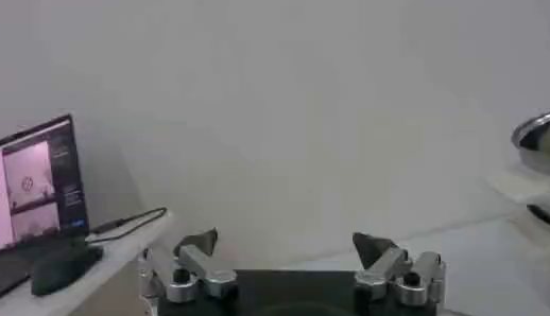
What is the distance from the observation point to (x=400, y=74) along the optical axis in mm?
650

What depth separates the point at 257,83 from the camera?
71.1cm

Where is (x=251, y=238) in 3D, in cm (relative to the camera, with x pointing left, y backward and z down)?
(5.4, -79.0, 18.0)

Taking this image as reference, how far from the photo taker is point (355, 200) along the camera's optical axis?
724 mm

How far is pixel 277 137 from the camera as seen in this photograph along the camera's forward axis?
2.388 feet

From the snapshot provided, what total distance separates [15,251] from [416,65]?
0.879 meters

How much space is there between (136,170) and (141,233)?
0.256 metres

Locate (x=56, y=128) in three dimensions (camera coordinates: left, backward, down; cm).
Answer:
(44.7, -70.6, -6.0)

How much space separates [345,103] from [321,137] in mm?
83

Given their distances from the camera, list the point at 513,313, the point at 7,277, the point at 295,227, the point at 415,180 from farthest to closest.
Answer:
the point at 295,227
the point at 415,180
the point at 7,277
the point at 513,313

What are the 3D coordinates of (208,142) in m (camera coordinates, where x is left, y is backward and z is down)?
(0.144, -0.761, -0.034)

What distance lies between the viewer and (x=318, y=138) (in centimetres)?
71.1

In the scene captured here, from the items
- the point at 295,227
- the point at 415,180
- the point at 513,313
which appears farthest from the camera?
the point at 295,227

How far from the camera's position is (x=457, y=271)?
22.05 inches

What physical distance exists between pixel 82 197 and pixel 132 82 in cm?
26.8

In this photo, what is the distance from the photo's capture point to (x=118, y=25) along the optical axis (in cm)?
74.6

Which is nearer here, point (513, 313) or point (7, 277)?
point (513, 313)

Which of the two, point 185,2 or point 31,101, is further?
point 31,101

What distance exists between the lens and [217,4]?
693 mm

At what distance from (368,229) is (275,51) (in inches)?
16.17

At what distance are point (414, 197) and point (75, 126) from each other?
2.533ft

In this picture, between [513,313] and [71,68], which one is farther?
[71,68]

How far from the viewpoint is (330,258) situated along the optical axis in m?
0.743
